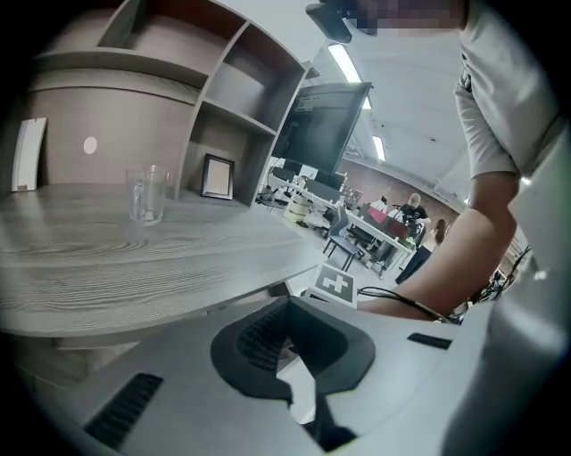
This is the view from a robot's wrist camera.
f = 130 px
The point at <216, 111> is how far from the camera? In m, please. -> 0.287 m
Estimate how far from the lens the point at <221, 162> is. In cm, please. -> 44.3 cm
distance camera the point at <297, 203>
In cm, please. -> 305.2 cm
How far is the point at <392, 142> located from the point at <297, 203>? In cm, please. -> 301.6 cm
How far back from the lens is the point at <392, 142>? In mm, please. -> 2562 mm
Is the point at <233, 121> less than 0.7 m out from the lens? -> Yes
